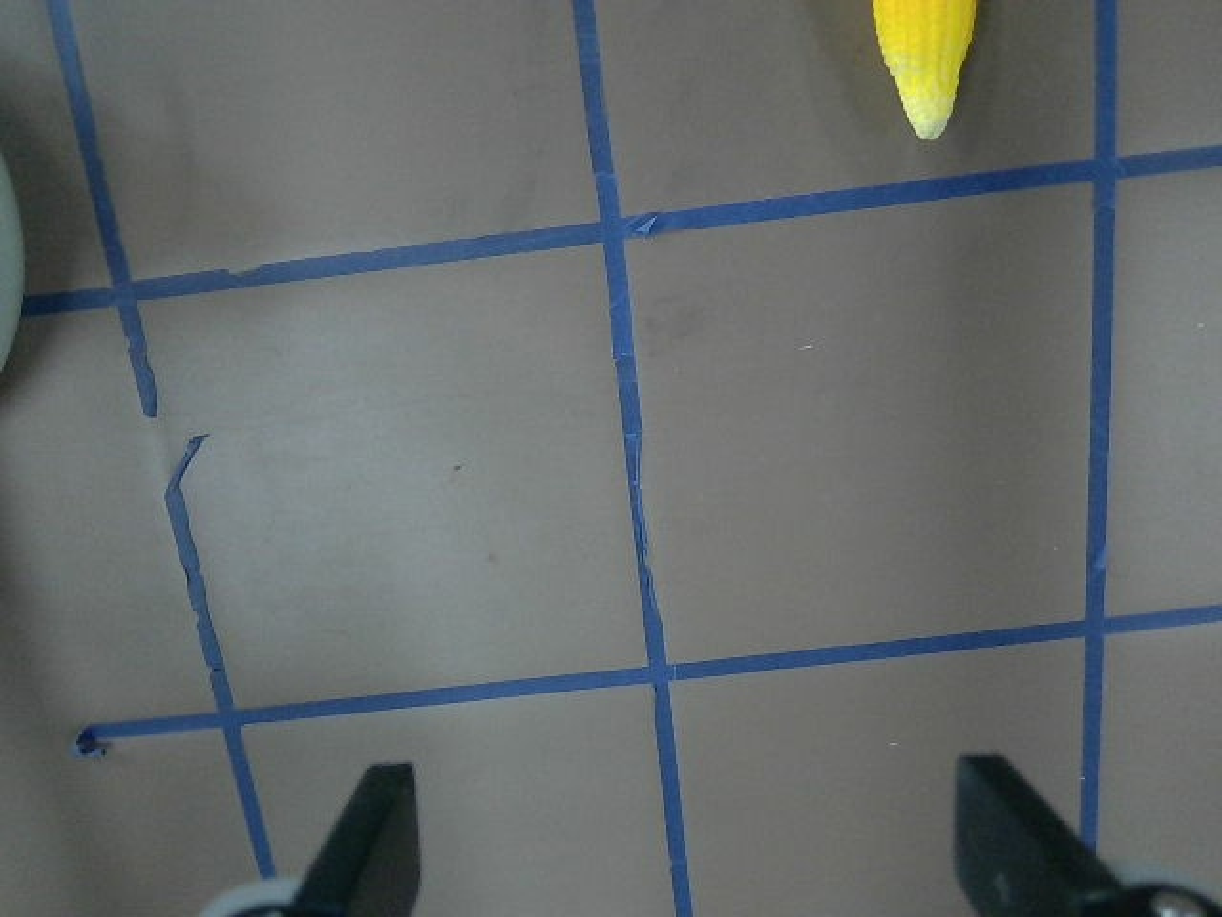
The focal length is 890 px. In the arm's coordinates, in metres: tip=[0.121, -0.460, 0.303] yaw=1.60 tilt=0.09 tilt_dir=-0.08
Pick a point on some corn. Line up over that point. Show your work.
Corn: at (923, 33)
Where the gripper would land: (646, 458)
Offset right in the image ≈ 0.121 m
Offset up in the image ≈ 0.192 m
Image right, in the arm's axes = (cos(yaw), sin(yaw)) = (cos(1.60), sin(1.60)) = (-0.029, 1.000)
Image up, in the arm's axes = (-sin(yaw), cos(yaw)) = (-1.000, -0.029)
Move = offset right × image right + offset up × image up = 0.121 × (-0.029, 1.000) + 0.192 × (-1.000, -0.029) = (-0.196, 0.115) m
Goal = tip + move = (0.121, -0.460) + (-0.196, 0.115) = (-0.075, -0.345) m
Length of the move = √((-0.196)² + 0.115²) = 0.227 m
Lined up to begin with (within 0.02 m)? 0.227 ≥ 0.02, so no
